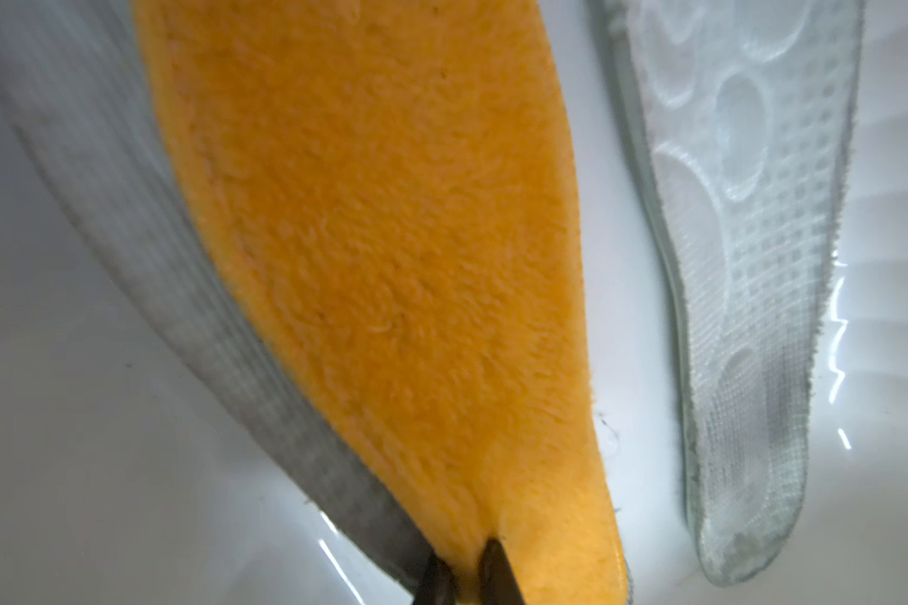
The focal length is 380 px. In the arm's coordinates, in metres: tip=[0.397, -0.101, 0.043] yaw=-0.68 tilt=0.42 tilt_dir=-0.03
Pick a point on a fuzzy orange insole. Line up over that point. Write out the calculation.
Fuzzy orange insole: pixel (386, 263)
Where the gripper would land: (472, 559)
Gap right in the image ≈ -0.018 m
Gap up in the image ≈ 0.068 m
Image right, in the arm's axes = (cos(yaw), sin(yaw)) = (cos(-0.68), sin(-0.68)) = (0.778, -0.629)
Image up, in the arm's axes = (-sin(yaw), cos(yaw)) = (0.629, 0.778)
Move = gap right · image right + gap up · image up = -0.018 · (0.778, -0.629) + 0.068 · (0.629, 0.778) = (0.029, 0.064) m
New position = tip + move = (0.397, -0.101) + (0.029, 0.064) = (0.426, -0.037) m
Distance to move = √(0.029² + 0.064²) = 0.070 m
Lined up to begin with (within 0.02 m)? 0.070 ≥ 0.02, so no
